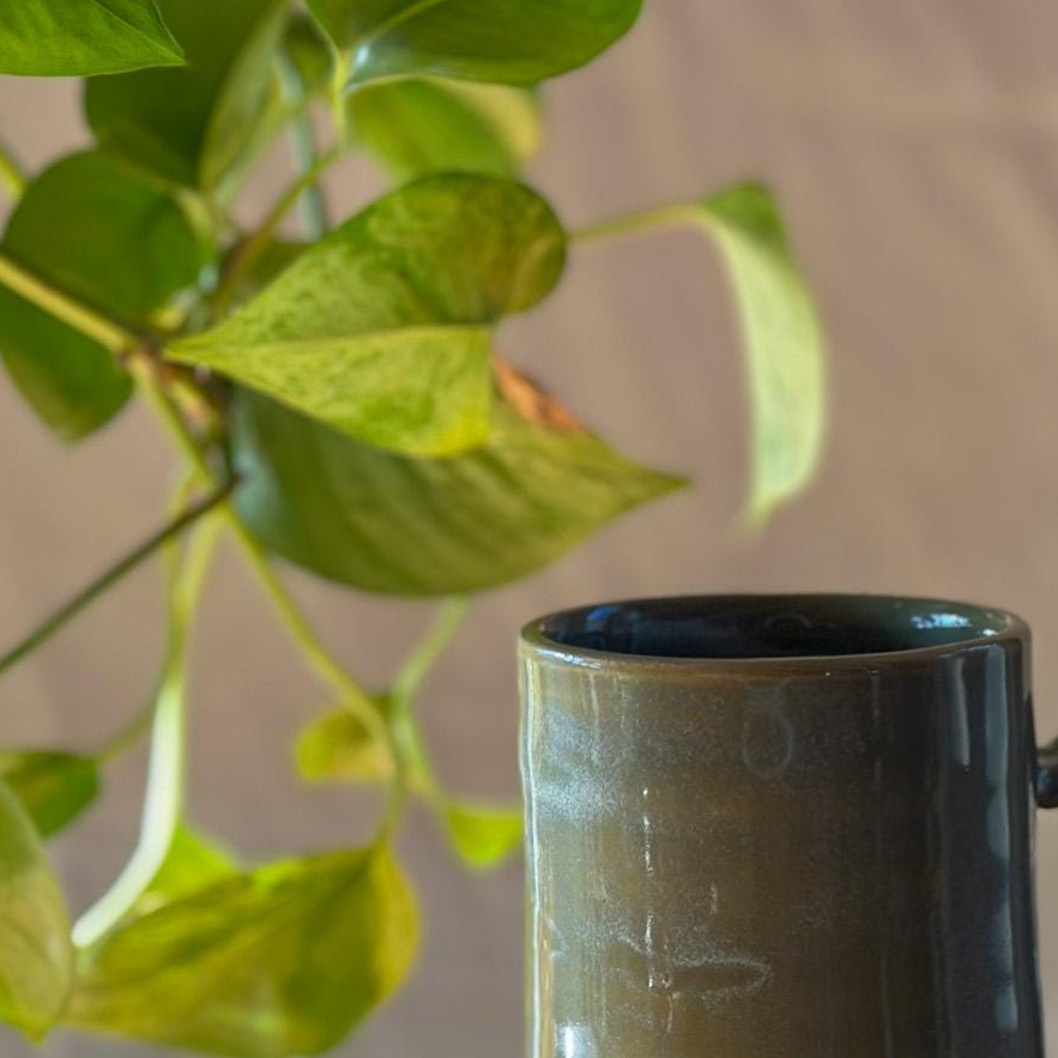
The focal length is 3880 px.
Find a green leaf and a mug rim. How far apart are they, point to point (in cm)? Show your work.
Green leaf: at (429, 500), depth: about 63.4 cm
Mug rim: at (767, 603), depth: about 59.5 cm
Offset in the image plane: about 5.9 cm
Depth offset = 63.4 - 59.5 = 3.9 cm
Total distance = sqrt(offset in the image plane^2 + depth offset^2) = sqrt(5.9^2 + 3.9^2) = 7.1 cm
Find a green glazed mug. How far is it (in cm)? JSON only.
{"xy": [818, 1029], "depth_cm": 54.3}
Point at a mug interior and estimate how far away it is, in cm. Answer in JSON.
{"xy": [771, 624], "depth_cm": 59.4}
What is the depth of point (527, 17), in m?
0.586
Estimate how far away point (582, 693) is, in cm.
54.9
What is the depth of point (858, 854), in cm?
54.1
